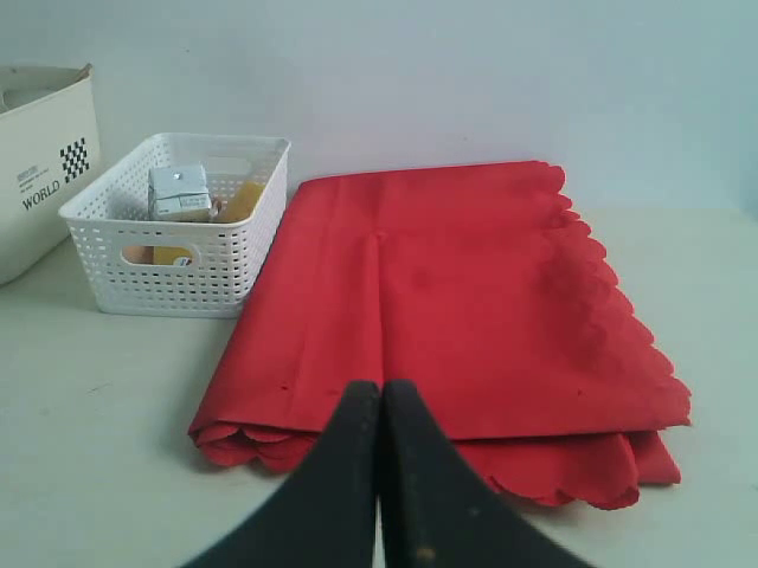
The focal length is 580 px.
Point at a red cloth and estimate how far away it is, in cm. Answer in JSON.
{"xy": [456, 281], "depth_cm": 52.0}
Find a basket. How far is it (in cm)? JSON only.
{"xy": [191, 298], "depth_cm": 47.0}
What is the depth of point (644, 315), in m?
0.500
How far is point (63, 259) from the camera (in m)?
0.549
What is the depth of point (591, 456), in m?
0.345
